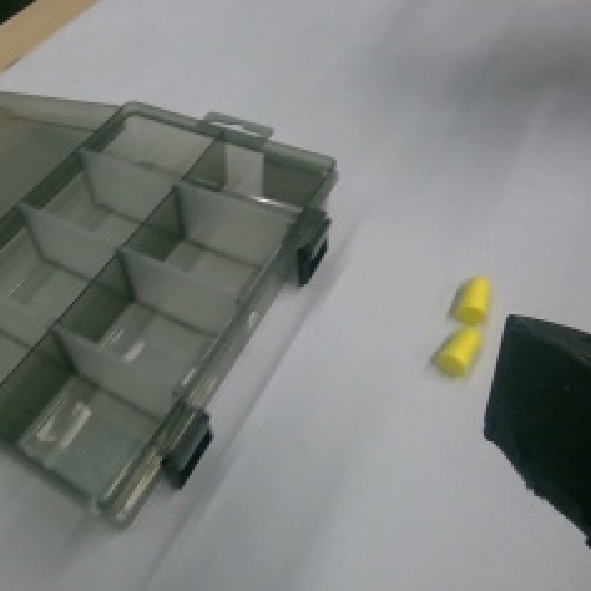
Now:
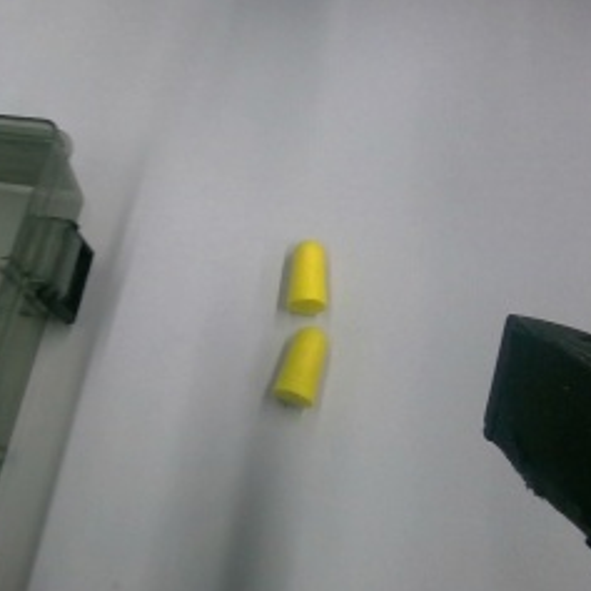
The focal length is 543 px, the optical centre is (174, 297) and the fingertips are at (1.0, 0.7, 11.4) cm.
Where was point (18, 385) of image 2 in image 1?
[265, 307]
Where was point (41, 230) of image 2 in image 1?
[310, 219]
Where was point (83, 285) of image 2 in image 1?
[316, 266]
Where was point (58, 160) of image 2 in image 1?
[327, 188]
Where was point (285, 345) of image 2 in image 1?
[450, 337]
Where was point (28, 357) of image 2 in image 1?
[274, 294]
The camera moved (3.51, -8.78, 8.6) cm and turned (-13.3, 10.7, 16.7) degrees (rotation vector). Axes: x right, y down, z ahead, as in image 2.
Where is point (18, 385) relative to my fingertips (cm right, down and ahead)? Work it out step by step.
Match in image 1: (265, 307)
Lens distortion: small
With the camera's turn undone = (265, 307) rotated by (13.3, -10.7, -16.7) degrees = (145, 169)
Parallax in y = 169 - 385 = -216 px
Pixels from centre = 169 - 297 = -128 px
Depth = (focal length * move down - pixels from centre * move ahead) / parallax = (543 * (-8.78) - (-128) * 8.6) / (-216) = (-4767.54 - (-1100.8)) / (-216) = -3666.74 / (-216) = 17.0 cm
Right of the camera = (x - centre x) * depth / focal length = (18 - 174) * 17.0 / 543 = -4.9 cm
Down from the camera = (y - centre y) * depth / focal length = (385 - 297) * 17.0 / 543 = 2.8 cm
From the fingertips = (right, down, depth) - fingertips = (-4.9, 2.8, 17.0) - (1.0, 0.7, 11.4) = (-5.9, 2.1, 5.6) cm
Between the fingers? no
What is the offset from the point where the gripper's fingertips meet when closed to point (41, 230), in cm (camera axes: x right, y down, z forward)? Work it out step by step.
Match in image 1: (310, 219)
Lens distortion: small
With the camera's turn undone = (310, 219) rotated by (13.3, -10.7, -16.7) degrees = (165, 65)
Parallax in y = 65 - 230 = -165 px
Pixels from centre = 65 - 297 = -232 px
Depth = (focal length * move down - pixels from centre * move ahead) / parallax = (543 * (-8.78) - (-232) * 8.6) / (-165) = (-4767.54 - (-1995.2)) / (-165) = -2772.34 / (-165) = 16.8 cm
Right of the camera = (x - centre x) * depth / focal length = (41 - 174) * 16.8 / 543 = -4.1 cm
Down from the camera = (y - centre y) * depth / focal length = (230 - 297) * 16.8 / 543 = -2.1 cm
From the fingertips = (right, down, depth) - fingertips = (-4.1, -2.1, 16.8) - (1.0, 0.7, 11.4) = (-5.1, -2.8, 5.4) cm
Between the fingers? no
